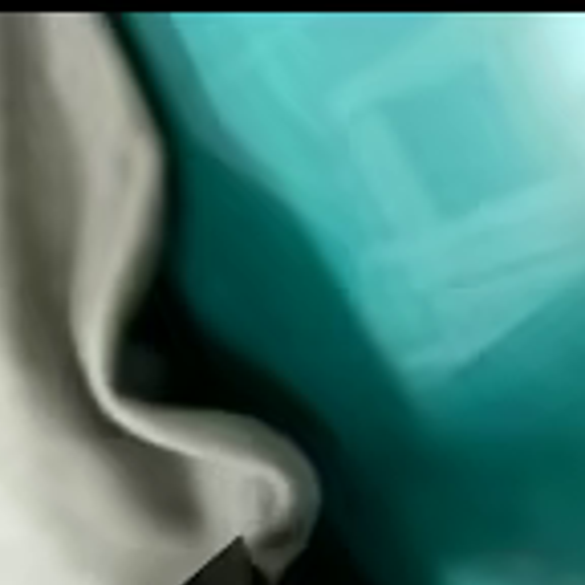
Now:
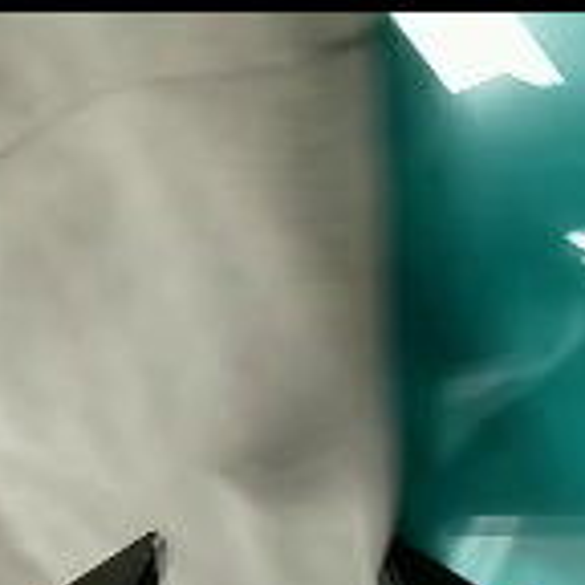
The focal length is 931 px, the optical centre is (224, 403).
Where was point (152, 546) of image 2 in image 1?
on the gripper
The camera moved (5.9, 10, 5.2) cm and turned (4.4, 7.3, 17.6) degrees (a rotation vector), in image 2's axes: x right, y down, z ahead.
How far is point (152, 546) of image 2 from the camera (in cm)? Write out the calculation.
Match in image 1: it moves with the camera, so can't triangulate
Depth by eye ≈ 15.9 cm
